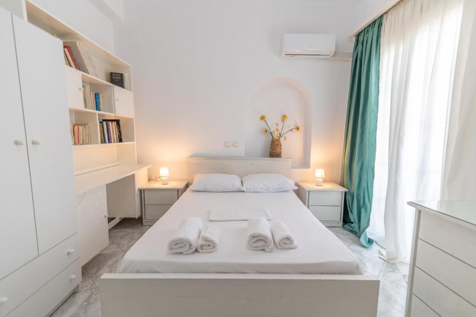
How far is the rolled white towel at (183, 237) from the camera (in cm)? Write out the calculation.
Opposite edges: (187, 217), (187, 254)
True size ≈ 21.0 cm
Size in pixels = 254 - 217 = 37 px
Focal length ≈ 210 px
Distance from the camera = focal length · true size / size in pixels = 210 · 21.0 / 37 = 119.2 cm
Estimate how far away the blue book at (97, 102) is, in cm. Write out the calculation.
Opposite edges: (96, 92), (98, 110)
True size ≈ 18.4 cm
Size in pixels = √((98 - 96)² + (110 - 92)²) = 18 px
Distance from the camera = focal length · true size / size in pixels = 210 · 18.4 / 18 = 214.7 cm
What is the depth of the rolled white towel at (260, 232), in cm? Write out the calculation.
Opposite edges: (260, 217), (260, 250)
True size ≈ 20.2 cm
Size in pixels = 250 - 217 = 33 px
Distance from the camera = focal length · true size / size in pixels = 210 · 20.2 / 33 = 128.5 cm
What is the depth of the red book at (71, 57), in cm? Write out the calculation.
Opposite edges: (65, 45), (75, 69)
True size ≈ 22.0 cm
Size in pixels = √((75 - 65)² + (69 - 45)²) = 26 px
Distance from the camera = focal length · true size / size in pixels = 210 · 22.0 / 26 = 177.7 cm
